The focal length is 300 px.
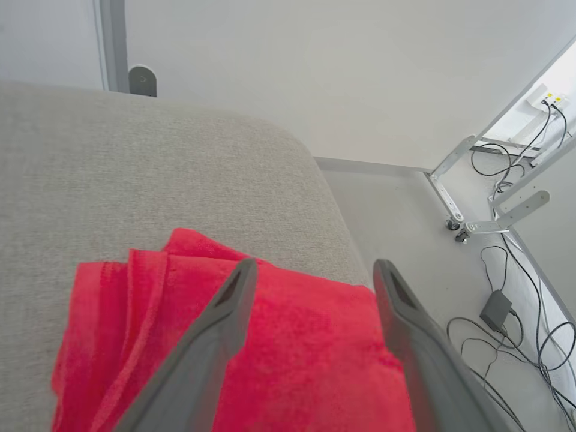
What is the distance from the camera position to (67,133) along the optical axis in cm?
26.1

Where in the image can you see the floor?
(408, 240)

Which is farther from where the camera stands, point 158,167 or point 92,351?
point 158,167

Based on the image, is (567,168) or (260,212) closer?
(260,212)

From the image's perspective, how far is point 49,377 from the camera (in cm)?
15.2

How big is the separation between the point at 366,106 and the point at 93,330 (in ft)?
2.23

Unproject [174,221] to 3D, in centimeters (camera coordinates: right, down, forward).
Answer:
(-8.7, 0.5, 23.7)

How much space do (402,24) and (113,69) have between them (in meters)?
0.51

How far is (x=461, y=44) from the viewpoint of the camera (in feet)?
2.03

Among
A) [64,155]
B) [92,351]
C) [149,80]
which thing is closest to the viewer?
[92,351]

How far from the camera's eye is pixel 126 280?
0.16m

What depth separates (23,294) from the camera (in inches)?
6.76

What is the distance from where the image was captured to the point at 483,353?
64.9 cm

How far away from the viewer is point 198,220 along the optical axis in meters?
0.24

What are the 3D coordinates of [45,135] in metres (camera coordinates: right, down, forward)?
(-0.193, -0.063, 0.251)

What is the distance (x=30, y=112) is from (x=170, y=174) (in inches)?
4.92

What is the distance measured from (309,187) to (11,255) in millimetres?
244

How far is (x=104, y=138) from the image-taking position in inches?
10.64
